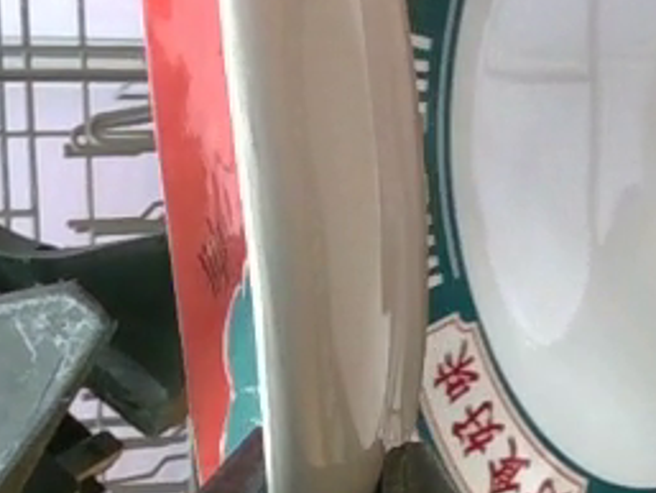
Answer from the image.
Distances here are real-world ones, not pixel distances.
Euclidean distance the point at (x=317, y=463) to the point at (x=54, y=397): 14.4 centimeters
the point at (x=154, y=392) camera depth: 31.2 centimeters
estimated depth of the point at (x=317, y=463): 11.0 centimeters
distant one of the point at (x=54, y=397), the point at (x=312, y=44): The point at (x=54, y=397)
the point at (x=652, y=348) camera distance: 22.7 centimeters
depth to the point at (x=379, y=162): 12.9 centimeters
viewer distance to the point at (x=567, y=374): 25.5 centimeters
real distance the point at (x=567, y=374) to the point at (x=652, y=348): 3.2 centimeters
